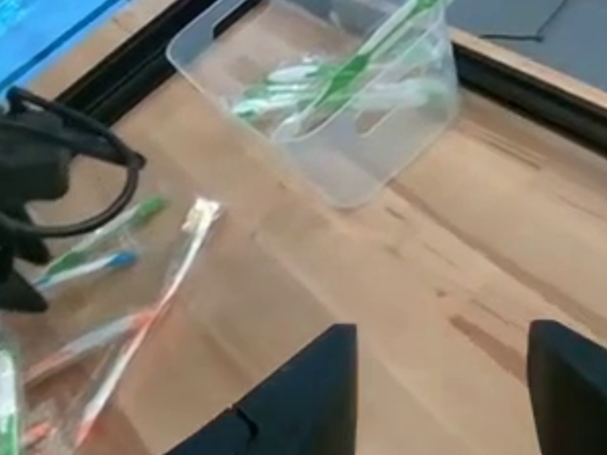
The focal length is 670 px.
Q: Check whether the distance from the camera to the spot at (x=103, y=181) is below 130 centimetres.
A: Yep.
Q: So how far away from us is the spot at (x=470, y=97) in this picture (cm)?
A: 46.3 centimetres.
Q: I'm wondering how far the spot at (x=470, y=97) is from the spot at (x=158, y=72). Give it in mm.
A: 326 millimetres.
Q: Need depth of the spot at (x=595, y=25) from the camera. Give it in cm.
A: 163.7 centimetres.
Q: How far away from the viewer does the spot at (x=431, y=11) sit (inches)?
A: 15.9 inches.
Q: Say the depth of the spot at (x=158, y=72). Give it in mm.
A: 658 millimetres.
